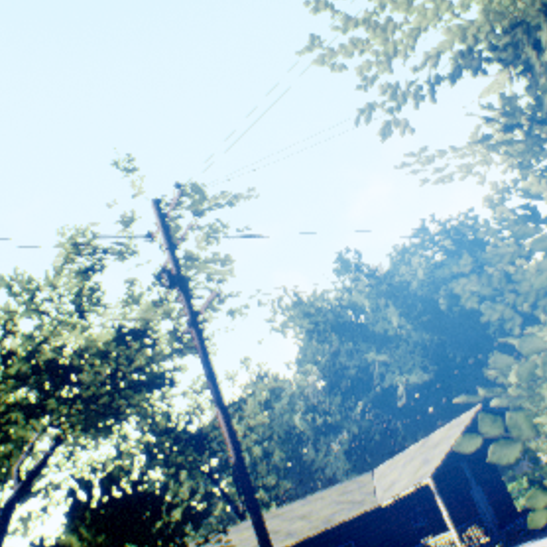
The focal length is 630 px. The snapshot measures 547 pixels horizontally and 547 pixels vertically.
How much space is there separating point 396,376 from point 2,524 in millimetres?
66410

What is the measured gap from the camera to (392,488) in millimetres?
33297

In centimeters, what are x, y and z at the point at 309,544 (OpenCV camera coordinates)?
(201, 1271, 3177)

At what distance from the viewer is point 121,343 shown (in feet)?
50.2

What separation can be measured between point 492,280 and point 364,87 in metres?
1.25

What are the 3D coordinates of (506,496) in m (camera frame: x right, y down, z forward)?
(14.43, 13.45, 38.57)

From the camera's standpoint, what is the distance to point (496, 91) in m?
3.25

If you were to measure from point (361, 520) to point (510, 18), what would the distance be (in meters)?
34.0

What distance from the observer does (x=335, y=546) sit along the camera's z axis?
3227 cm

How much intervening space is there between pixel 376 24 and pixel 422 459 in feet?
109

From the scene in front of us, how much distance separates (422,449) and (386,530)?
4.55m

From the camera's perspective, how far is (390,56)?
311 cm

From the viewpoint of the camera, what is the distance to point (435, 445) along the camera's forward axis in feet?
111

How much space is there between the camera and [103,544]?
1096 cm

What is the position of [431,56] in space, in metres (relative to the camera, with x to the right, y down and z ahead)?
(0.79, -1.09, 2.96)

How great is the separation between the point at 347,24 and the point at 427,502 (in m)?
36.8

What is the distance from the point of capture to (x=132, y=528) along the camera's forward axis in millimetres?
11100

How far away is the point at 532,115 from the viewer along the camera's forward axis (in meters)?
2.98
